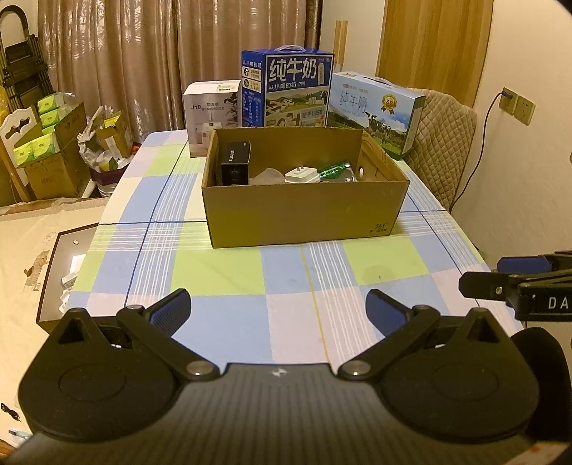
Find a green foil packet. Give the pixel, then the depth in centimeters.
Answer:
(334, 168), 60.0 centimeters

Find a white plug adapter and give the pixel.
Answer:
(301, 175)

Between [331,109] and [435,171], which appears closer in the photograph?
[331,109]

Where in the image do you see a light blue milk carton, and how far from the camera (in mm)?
[372,114], 705 mm

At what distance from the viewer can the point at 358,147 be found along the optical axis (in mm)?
579

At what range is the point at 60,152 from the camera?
838mm

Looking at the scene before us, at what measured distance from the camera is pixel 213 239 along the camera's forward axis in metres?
0.435

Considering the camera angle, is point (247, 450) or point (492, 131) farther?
point (492, 131)

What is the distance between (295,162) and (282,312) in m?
0.351

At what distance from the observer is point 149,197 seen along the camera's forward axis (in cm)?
54.5

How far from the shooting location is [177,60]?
1.279 metres

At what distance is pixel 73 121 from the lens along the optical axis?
93.3 centimetres

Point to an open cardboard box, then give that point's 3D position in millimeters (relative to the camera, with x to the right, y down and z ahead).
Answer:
(304, 215), at (40, -19, 421)

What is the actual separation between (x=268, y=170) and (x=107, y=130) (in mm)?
903

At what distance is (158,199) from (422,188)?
65.0 cm

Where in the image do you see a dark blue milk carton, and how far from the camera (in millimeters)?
[290,93], 577 millimeters

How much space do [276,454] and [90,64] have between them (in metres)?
1.970

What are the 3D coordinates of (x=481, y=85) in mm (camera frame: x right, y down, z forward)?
(842, -589, 749)

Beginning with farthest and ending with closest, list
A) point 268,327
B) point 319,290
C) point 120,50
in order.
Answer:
point 120,50, point 319,290, point 268,327

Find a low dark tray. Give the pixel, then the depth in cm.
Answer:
(61,272), 61.4 cm

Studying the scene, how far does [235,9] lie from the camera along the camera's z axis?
114.9cm

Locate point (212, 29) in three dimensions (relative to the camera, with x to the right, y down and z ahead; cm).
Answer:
(-38.7, -114.4, 120.2)

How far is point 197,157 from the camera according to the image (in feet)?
2.211
